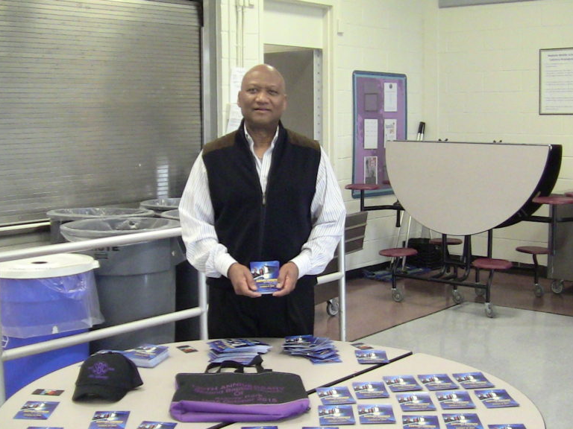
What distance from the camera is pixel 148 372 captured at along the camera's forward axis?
210 centimetres

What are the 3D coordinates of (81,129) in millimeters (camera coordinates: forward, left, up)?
(4627, 1205, 503)

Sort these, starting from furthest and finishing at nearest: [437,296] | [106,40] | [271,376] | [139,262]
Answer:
[437,296] > [106,40] > [139,262] > [271,376]

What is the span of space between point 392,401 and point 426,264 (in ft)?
16.7

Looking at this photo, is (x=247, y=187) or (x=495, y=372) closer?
(x=247, y=187)

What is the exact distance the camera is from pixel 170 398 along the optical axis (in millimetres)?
1929

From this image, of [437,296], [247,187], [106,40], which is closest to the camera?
[247,187]

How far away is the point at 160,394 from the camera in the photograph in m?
1.95

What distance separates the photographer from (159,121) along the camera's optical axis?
508 centimetres

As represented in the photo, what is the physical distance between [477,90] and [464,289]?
72.1 inches

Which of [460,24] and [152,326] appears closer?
[152,326]

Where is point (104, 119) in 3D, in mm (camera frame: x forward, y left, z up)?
(4751, 1098, 575)

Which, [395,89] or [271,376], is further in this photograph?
[395,89]

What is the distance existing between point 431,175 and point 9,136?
2971 mm

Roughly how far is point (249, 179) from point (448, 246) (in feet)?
17.1

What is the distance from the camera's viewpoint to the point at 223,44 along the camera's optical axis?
17.0ft

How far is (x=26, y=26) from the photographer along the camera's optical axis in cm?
432

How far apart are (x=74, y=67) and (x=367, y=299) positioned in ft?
9.17

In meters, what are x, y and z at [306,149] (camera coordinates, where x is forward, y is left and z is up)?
(2.46, -0.06, 0.20)

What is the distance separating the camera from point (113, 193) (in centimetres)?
483

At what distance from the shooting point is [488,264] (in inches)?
225

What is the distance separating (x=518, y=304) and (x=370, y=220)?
1525 millimetres

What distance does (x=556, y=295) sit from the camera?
20.1ft
